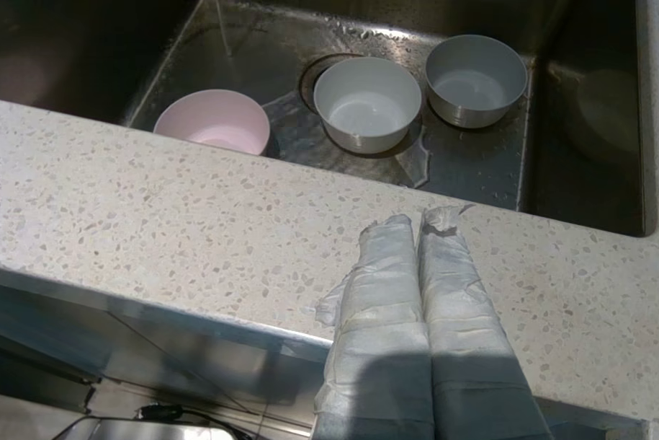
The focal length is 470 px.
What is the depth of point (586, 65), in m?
0.436
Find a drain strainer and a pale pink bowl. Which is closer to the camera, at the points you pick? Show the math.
Drain strainer: at (310, 76), depth ~ 59.0 cm
Pale pink bowl: at (213, 117), depth ~ 53.2 cm
Comparison: 53.2 < 59.0
Answer: pale pink bowl
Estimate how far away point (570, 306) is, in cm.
22.8
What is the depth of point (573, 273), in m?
0.236
